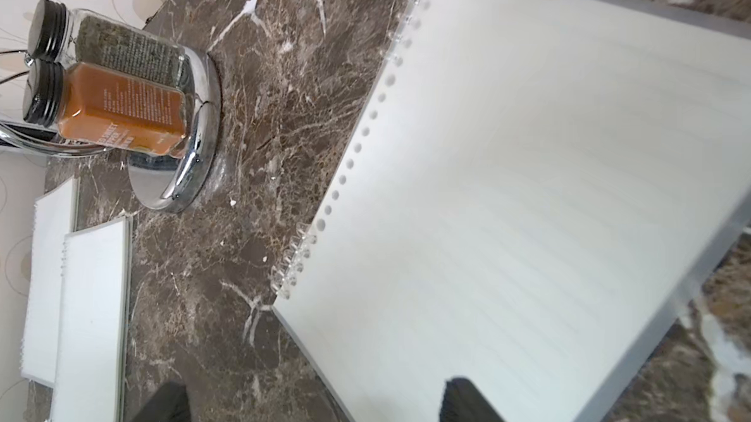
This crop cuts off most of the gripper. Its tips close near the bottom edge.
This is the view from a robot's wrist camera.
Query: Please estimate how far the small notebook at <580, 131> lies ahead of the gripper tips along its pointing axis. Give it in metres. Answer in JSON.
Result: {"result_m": 0.090}
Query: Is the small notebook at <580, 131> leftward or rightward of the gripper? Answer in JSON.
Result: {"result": "right"}
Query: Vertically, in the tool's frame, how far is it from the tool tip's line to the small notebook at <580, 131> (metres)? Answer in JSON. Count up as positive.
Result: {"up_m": 0.023}
